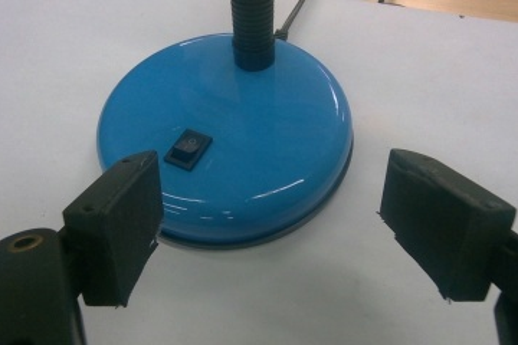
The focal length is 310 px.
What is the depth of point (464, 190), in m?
0.07
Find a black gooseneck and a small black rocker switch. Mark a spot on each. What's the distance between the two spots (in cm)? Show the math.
Black gooseneck: pixel (253, 28), depth ≈ 16.1 cm
Small black rocker switch: pixel (189, 148), depth ≈ 14.8 cm
Gap across the image ≈ 7.1 cm
Depth gap = 16.1 − 14.8 = 1.3 cm
Total distance = √(gap across the image² + depth gap²) = √(7.1² + 1.3²) = 7.2 cm
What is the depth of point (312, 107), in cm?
16.5
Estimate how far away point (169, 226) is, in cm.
14.2
